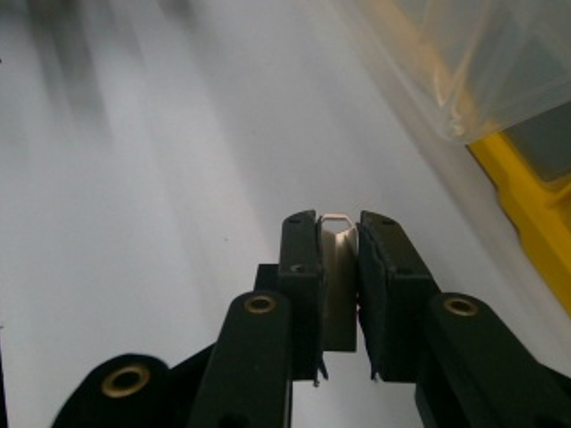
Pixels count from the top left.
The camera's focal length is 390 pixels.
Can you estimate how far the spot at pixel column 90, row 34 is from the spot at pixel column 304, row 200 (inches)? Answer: about 8.7in
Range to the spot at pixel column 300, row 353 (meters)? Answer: about 0.075m
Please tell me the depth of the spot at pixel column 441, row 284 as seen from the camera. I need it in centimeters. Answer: about 20.1cm
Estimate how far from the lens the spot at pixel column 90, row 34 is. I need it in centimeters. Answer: about 30.2cm
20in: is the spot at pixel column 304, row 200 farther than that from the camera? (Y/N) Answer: N
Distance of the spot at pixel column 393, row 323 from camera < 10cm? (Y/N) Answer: Y
